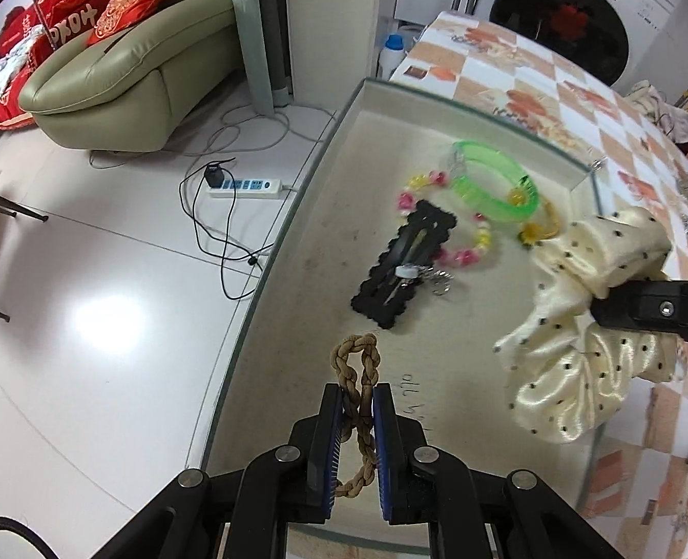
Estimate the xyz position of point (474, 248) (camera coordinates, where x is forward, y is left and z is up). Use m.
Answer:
(0.191, -0.083, 0.021)

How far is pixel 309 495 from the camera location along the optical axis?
6.4 cm

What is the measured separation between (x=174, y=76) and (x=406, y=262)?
0.841 m

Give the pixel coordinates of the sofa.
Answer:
[140,64]

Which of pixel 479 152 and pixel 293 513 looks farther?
pixel 479 152

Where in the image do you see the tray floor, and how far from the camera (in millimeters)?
(414,397), 161 millimeters

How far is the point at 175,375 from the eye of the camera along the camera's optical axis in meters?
0.703

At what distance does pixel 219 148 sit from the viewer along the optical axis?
0.958 m

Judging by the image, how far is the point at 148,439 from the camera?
25.05 inches

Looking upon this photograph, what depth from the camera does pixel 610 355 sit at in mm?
86

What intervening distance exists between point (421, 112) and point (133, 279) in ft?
2.924

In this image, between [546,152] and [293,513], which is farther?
[546,152]

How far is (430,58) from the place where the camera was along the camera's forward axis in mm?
297

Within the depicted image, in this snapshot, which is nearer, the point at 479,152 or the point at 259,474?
the point at 259,474

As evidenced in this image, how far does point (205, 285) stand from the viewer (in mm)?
789

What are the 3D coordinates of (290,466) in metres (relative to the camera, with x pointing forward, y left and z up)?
(0.070, 0.014, -0.047)

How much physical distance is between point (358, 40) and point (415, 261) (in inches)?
35.57

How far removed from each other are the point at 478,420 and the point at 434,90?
0.972 feet

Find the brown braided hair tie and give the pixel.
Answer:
(356, 366)

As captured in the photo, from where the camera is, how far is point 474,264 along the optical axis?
192 millimetres
